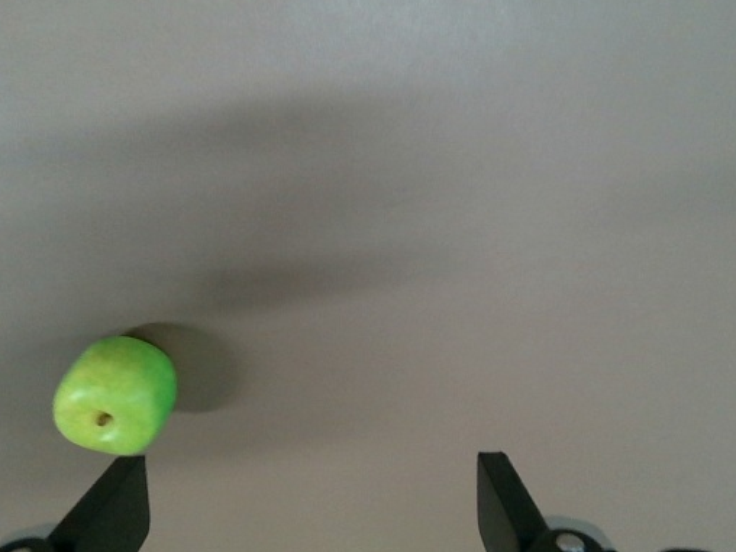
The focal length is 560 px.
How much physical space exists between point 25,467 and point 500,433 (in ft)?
1.309

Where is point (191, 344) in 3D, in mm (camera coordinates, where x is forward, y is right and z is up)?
(428, -135, -52)

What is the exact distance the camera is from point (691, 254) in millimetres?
418

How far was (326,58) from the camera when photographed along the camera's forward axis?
35.5 cm

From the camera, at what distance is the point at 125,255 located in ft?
1.308

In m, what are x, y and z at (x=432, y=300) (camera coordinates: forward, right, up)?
(0.423, 0.048, -0.018)

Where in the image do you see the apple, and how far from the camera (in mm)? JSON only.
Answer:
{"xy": [116, 396], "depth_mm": 374}

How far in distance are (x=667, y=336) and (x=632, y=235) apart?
93 millimetres

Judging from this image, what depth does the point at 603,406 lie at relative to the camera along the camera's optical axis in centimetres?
46.5

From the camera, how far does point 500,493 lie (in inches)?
5.01

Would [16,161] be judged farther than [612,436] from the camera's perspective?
No

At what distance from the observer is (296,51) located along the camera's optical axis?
0.353 m

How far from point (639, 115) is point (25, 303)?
45.8 centimetres

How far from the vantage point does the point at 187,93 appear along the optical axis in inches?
14.13

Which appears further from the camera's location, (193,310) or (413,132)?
(193,310)

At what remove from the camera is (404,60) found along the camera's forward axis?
0.358 m

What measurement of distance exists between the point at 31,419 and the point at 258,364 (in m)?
0.195

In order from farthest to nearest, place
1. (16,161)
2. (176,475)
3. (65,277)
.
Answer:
(176,475) > (65,277) > (16,161)
